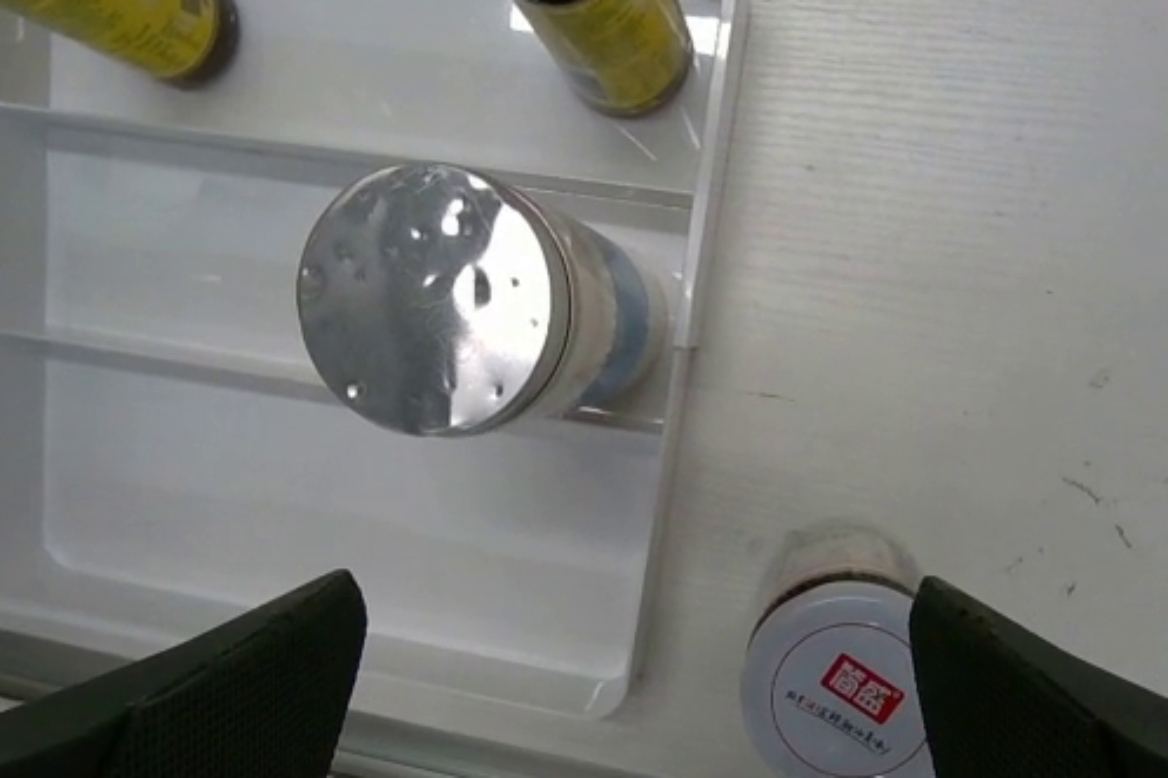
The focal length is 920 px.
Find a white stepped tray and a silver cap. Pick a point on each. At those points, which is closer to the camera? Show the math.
White stepped tray: at (163, 468), depth ≈ 37.1 cm
Silver cap: at (433, 276), depth ≈ 18.8 cm
Depths: 18.8 < 37.1
Closer to the camera: silver cap
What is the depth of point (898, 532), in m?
0.34
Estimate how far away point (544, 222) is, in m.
0.19
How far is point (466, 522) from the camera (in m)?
0.35
